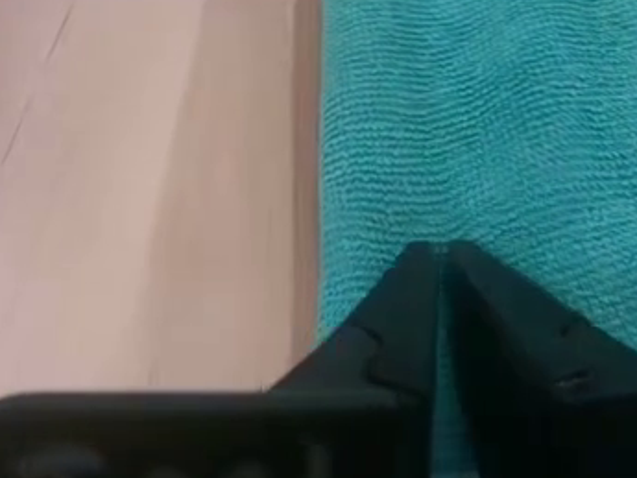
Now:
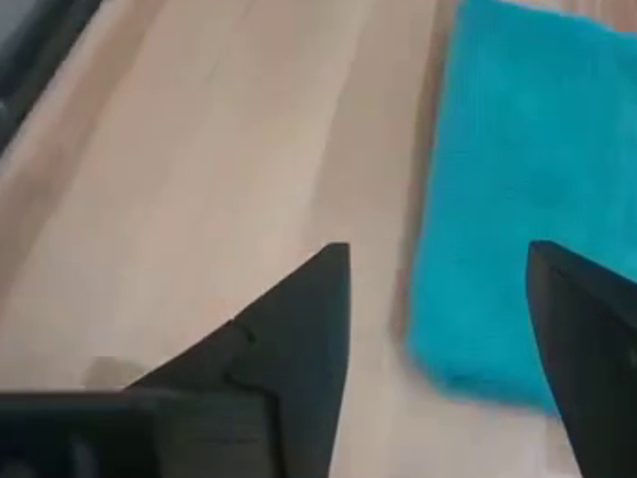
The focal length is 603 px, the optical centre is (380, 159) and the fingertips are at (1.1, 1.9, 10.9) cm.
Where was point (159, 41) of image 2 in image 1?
out of view
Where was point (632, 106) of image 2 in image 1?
out of view
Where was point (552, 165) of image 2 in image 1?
[508, 53]
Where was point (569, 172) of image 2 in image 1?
[536, 56]
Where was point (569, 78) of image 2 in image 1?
out of view
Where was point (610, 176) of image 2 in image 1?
[610, 35]
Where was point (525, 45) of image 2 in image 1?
out of view
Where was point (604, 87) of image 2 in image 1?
out of view
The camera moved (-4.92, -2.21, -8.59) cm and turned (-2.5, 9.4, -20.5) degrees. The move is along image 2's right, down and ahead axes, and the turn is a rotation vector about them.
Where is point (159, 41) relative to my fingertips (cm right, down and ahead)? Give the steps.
Match in image 1: out of view, so can't triangulate
Estimated depth: about 22.7 cm
Right of the camera = (x - centre x) * depth / focal length = (159 - 380) * 22.7 / 603 = -8.3 cm
Down from the camera = (y - centre y) * depth / focal length = (41 - 159) * 22.7 / 603 = -4.4 cm
Offset = (right, down, depth) - fingertips = (-8.3, -4.4, 22.7) - (1.1, 1.9, 10.9) = (-9.4, -6.3, 11.8) cm
If I closed now, would that point be between the fingertips? no
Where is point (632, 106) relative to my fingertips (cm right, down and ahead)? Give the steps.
Match in image 1: out of view, so can't triangulate
Estimated depth: about 23.9 cm
Right of the camera = (x - centre x) * depth / focal length = (632 - 380) * 23.9 / 603 = 10.0 cm
Down from the camera = (y - centre y) * depth / focal length = (106 - 159) * 23.9 / 603 = -2.1 cm
Offset = (right, down, depth) - fingertips = (10.0, -2.1, 23.9) - (1.1, 1.9, 10.9) = (8.9, -4.0, 13.0) cm
If I closed now, would that point be between the fingertips? no
